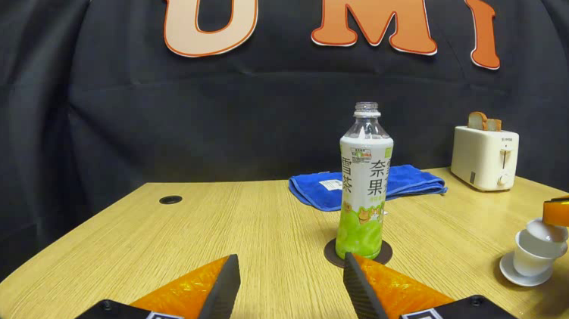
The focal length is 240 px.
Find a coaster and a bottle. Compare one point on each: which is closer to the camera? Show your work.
Coaster: pixel (331, 252), depth ≈ 30.5 cm
Bottle: pixel (364, 192), depth ≈ 25.4 cm
Comparison: 25.4 < 30.5
Closer to the camera: bottle
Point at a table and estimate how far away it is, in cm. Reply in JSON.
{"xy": [227, 233], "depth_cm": 36.3}
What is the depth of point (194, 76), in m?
0.540
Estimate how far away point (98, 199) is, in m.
0.568
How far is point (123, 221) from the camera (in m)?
0.374
